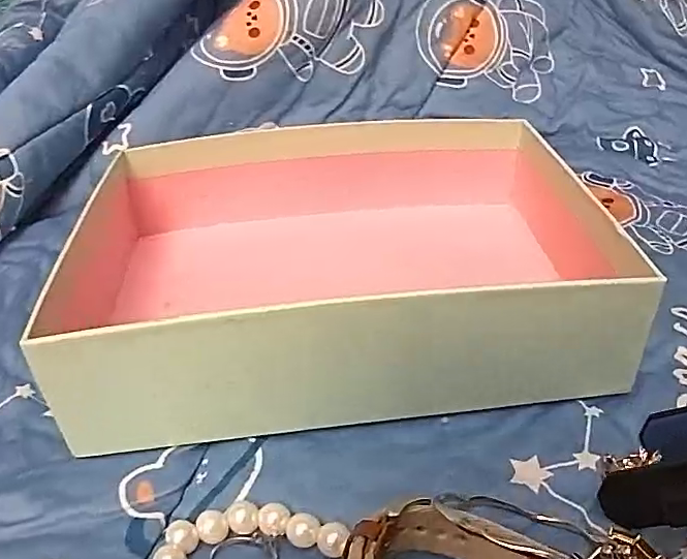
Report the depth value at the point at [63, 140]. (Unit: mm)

327 millimetres

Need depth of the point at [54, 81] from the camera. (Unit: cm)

32.0 centimetres

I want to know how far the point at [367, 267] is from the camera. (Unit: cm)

28.0 centimetres

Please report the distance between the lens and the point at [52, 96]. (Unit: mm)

319 millimetres

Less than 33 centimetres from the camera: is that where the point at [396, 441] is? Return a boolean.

true

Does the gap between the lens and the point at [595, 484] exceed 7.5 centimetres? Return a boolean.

true

